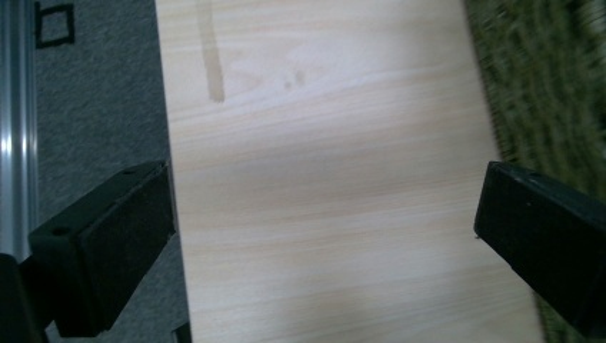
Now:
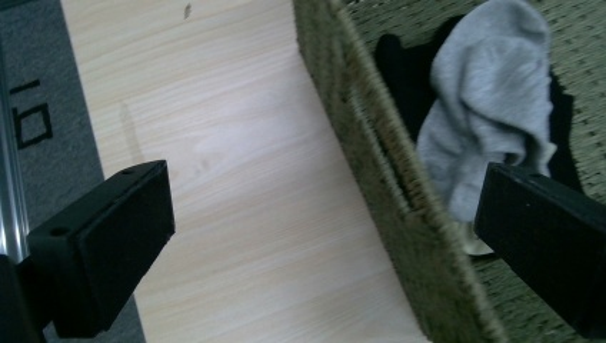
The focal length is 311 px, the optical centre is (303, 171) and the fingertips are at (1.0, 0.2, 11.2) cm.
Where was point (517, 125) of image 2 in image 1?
out of view
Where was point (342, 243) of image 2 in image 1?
[463, 217]
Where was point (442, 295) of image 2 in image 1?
out of view
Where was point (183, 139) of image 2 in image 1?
[275, 38]
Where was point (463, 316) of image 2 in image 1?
out of view
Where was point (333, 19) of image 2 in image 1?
out of view
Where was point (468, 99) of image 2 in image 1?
out of view
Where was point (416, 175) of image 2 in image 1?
out of view
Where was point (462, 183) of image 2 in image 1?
out of view
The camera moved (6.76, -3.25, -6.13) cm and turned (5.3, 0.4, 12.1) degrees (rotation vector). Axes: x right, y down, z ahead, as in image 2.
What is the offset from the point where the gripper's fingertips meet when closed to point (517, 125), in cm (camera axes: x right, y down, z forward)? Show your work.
Match in image 1: out of view, so can't triangulate
Depth by eye ≈ 17.4 cm
Right of the camera = (x - centre x) * depth / focal length = (517 - 303) * 17.4 / 311 = 12.0 cm
Down from the camera = (y - centre y) * depth / focal length = (125 - 171) * 17.4 / 311 = -2.6 cm
Offset = (right, down, depth) - fingertips = (12.0, -2.6, 17.4) - (1.0, 0.2, 11.2) = (11.0, -2.8, 6.2) cm
Between the fingers? no
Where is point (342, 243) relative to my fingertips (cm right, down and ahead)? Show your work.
Match in image 1: (463, 217)
Lens distortion: small
Without the rotation = (463, 217) rotated by (-5.3, -0.4, -12.1) degrees = (472, 211)
Parallax in x = 472 - 342 = 130 px
Pixels from centre = 472 - 303 = 169 px
Depth = (focal length * move right - pixels from centre * move ahead) / parallax = (311 * 6.76 - 169 * (-6.13)) / 130 = (2102.36 - (-1035.97)) / 130 = 3138.33 / 130 = 24.1 cm
Right of the camera = (x - centre x) * depth / focal length = (342 - 303) * 24.1 / 311 = 3.0 cm
Down from the camera = (y - centre y) * depth / focal length = (243 - 171) * 24.1 / 311 = 5.6 cm
Offset = (right, down, depth) - fingertips = (3.0, 5.6, 24.1) - (1.0, 0.2, 11.2) = (2.0, 5.4, 12.9) cm
Between the fingers? no
